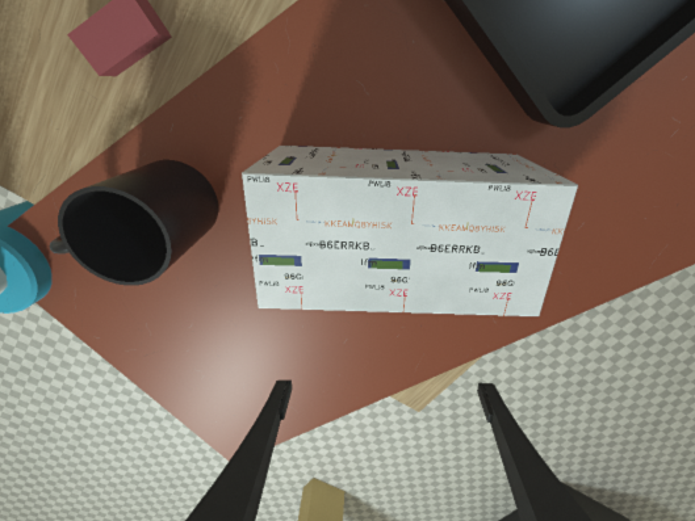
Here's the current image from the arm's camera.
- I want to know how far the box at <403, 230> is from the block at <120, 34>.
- 234 mm or so.
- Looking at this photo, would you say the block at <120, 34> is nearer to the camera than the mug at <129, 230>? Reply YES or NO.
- YES
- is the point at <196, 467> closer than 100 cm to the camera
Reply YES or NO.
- NO
